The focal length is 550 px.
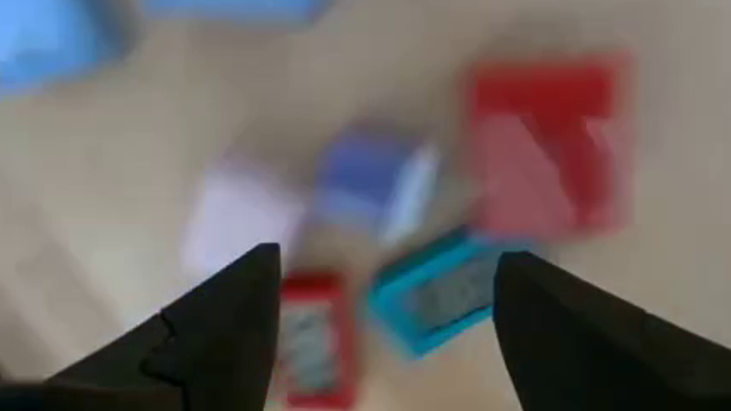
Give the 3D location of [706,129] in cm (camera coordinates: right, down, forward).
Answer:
(11.2, -2.5, 18.4)

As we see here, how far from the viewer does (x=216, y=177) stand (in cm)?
18.9

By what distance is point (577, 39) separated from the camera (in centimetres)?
17.8

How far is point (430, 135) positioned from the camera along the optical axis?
19.7 cm

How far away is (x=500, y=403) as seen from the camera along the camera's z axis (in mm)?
241

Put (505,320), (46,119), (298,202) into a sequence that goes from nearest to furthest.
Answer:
(505,320), (298,202), (46,119)

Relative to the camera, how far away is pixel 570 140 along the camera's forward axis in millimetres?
163

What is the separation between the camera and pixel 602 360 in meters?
0.072

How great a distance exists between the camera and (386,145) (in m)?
0.190

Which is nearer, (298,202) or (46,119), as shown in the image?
(298,202)

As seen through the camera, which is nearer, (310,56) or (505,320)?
(505,320)

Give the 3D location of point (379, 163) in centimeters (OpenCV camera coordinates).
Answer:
(0.5, -1.4, 17.9)

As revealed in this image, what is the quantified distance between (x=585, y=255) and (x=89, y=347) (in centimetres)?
22.7

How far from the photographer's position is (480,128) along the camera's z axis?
16.8cm

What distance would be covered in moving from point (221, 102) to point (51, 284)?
128 millimetres

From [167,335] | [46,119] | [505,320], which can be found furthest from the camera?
[46,119]

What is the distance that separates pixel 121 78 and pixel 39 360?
0.523ft

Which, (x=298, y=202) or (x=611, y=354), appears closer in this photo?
(x=611, y=354)

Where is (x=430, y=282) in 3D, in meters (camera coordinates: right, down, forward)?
(0.024, 0.028, 0.208)

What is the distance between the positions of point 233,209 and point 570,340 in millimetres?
135

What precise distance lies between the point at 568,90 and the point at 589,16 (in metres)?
0.034

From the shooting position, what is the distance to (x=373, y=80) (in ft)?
0.631

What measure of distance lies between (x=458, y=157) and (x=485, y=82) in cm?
4.1
